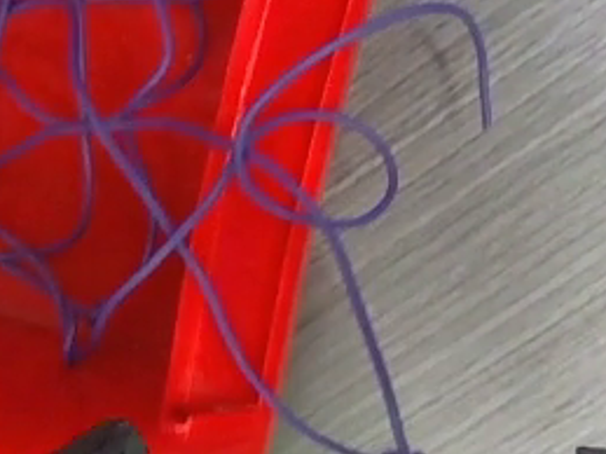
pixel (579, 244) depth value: 0.230 metres
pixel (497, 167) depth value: 0.231 metres
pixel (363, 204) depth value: 0.237 metres
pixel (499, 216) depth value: 0.232 metres
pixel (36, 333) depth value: 0.244 metres
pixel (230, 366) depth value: 0.206 metres
